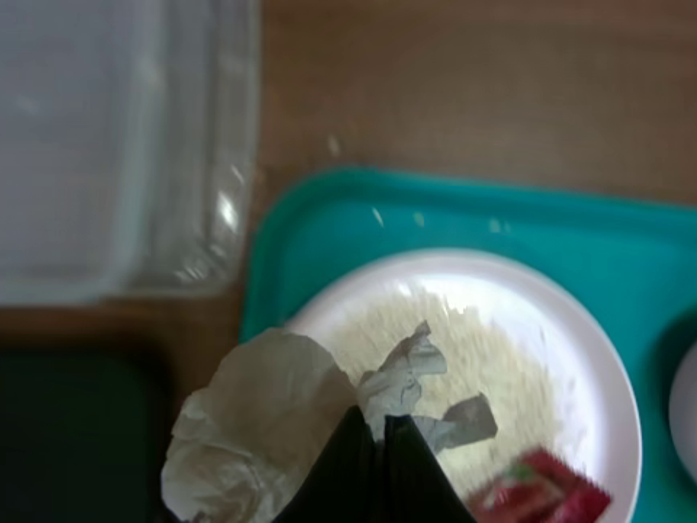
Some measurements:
> I'd like the distance from the camera to the surface at column 99, row 327.
24.6 centimetres
> Let me know the depth of the surface at column 55, row 150.
24.6 centimetres
> How far apart are the surface at column 673, row 83 and the surface at column 99, row 327 in real space, point to point?
32.7 centimetres
> At what distance from the camera does the surface at column 356, row 192 appear?
23.5 centimetres
> Checking: how far is the surface at column 356, row 192 from the surface at column 50, row 182?
15.4 centimetres
> From this vantage point, how far off is the surface at column 70, row 151?
24.6 centimetres
> How far is the surface at column 643, row 223 from me, looking through this camera?
23.0 centimetres
> Compute the depth of the surface at column 673, row 83 in camera coordinates.
24.1 centimetres
